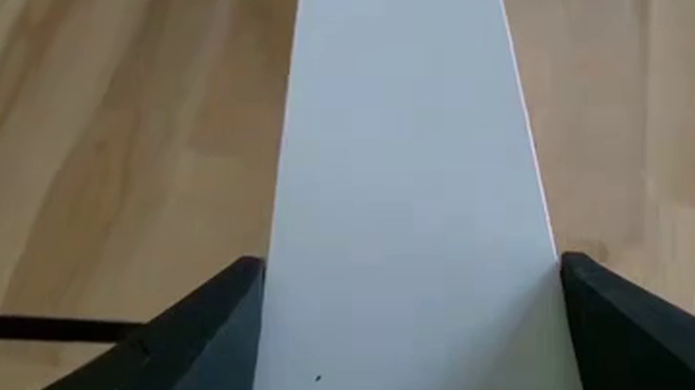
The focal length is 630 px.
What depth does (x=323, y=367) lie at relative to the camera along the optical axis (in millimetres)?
89

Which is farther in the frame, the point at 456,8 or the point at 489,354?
the point at 456,8

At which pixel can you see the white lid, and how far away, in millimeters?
(400, 120), 115 millimeters

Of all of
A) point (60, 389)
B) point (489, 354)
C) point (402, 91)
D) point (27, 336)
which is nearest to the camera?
point (60, 389)

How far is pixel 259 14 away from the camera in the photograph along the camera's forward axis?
26.4 centimetres

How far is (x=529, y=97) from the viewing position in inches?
9.71

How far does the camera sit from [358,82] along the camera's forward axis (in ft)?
0.40

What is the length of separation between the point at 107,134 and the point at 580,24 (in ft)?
0.65

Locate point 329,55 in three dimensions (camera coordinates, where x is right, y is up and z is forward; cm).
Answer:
(-0.4, 2.9, 12.8)

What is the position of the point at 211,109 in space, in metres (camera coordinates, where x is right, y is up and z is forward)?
(-0.054, 0.034, 0.247)

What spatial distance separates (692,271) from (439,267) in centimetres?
16.4

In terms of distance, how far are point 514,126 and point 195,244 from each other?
14.4cm

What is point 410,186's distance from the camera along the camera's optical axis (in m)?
0.11

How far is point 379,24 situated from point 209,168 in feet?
0.40

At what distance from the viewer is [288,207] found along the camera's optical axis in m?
0.11

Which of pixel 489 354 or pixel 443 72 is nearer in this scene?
pixel 489 354

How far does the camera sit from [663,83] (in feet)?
0.81

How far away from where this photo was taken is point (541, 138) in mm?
240
